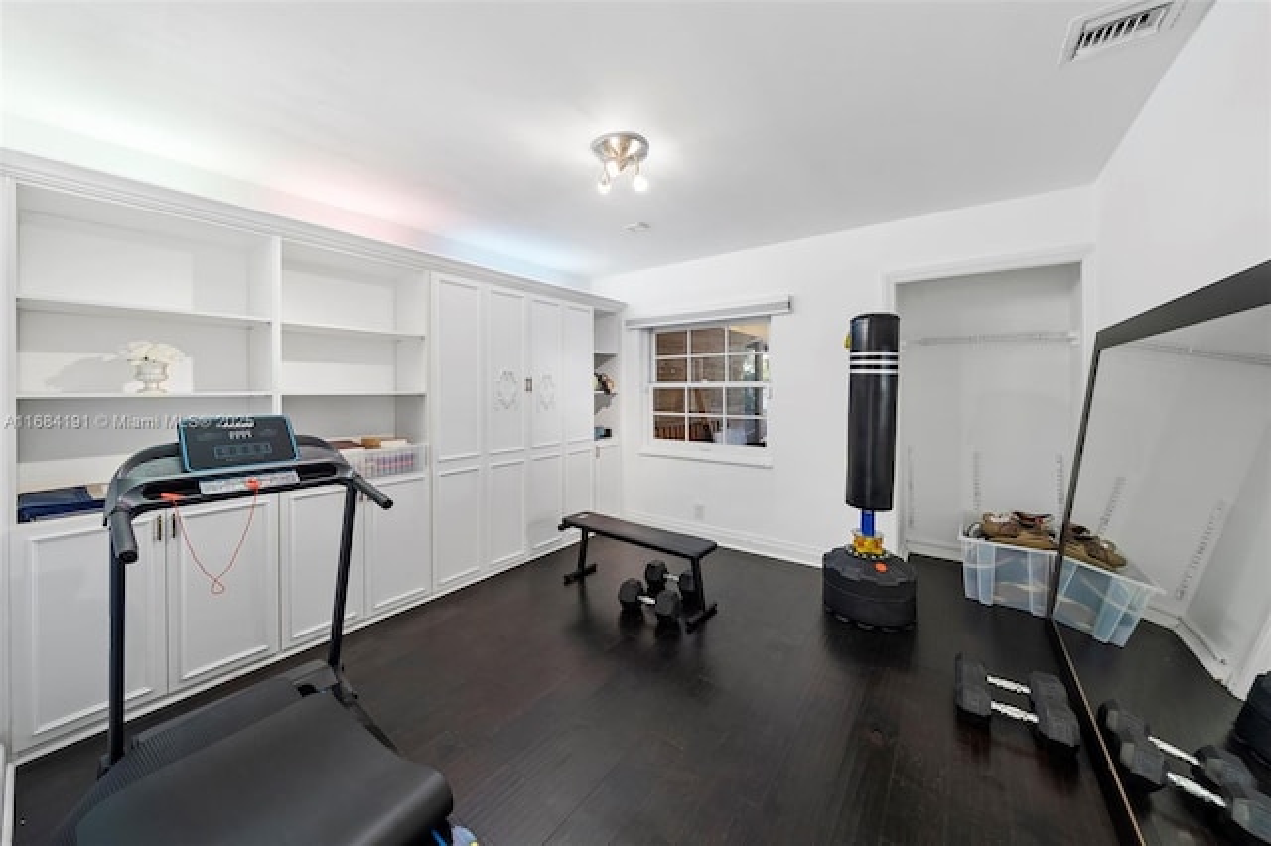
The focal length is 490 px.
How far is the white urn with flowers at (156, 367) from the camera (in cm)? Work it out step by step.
Opposite edges: (119, 355), (185, 355)
Actual size ≈ 31.4 cm
Size in pixels = 185 - 119 = 66 px
Distance = focal length × actual size / size in pixels = 490 × 31.4 / 66 = 233.1 cm
